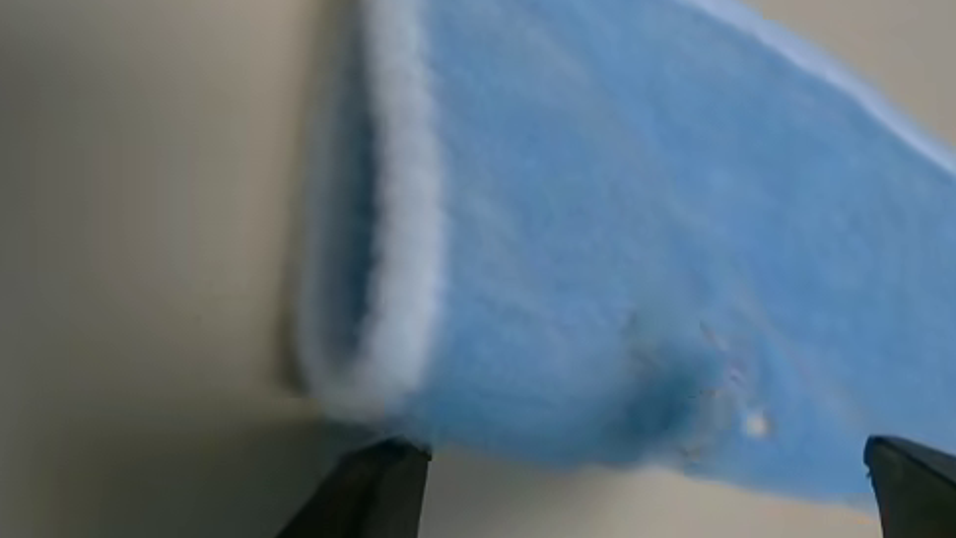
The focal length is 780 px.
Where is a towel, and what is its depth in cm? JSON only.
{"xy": [619, 229], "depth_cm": 15.2}
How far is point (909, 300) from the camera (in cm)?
21.6
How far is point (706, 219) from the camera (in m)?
0.166
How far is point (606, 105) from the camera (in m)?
0.150
